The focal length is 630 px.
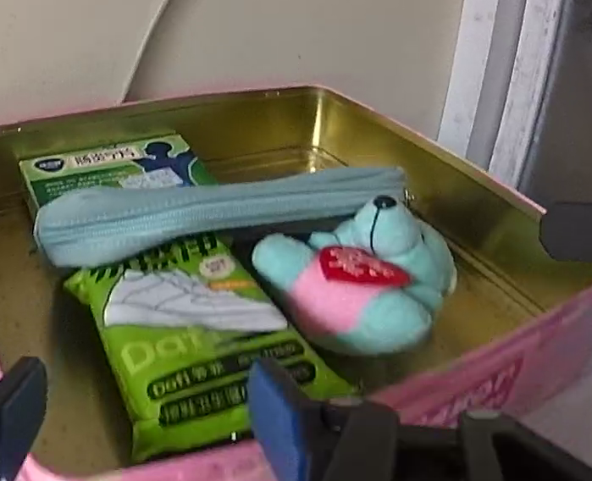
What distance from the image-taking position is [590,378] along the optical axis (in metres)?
0.332

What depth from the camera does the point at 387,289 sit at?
0.298 metres

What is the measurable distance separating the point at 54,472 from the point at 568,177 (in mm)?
592

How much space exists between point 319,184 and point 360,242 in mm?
40

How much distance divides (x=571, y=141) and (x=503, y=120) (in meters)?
0.080

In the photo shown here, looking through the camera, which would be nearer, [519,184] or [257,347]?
[257,347]

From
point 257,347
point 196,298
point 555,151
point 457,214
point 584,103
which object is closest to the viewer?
point 257,347

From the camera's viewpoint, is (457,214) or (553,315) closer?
(553,315)

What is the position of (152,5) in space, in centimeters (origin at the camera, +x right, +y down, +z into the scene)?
(-9.5, -16.6, 41.3)

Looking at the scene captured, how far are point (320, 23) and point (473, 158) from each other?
0.252 meters

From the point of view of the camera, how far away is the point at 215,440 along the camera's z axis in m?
0.222

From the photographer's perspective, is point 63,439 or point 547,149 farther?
point 547,149

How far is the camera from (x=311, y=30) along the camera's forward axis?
19.94 inches

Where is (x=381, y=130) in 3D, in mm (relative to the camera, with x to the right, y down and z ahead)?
(65, -79, 459)

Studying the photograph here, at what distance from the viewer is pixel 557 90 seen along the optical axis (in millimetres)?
600

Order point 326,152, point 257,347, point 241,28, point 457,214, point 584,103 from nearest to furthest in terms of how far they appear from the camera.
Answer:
point 257,347, point 457,214, point 241,28, point 326,152, point 584,103

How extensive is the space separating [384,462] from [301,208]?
24.1cm

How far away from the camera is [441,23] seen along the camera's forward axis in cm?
59.6

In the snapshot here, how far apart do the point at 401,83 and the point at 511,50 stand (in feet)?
0.428

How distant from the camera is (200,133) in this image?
46.6 cm

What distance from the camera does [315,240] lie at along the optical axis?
33.3 centimetres

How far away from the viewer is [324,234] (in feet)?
1.103

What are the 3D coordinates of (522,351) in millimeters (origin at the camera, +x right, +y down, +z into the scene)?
(99, 47, 257)
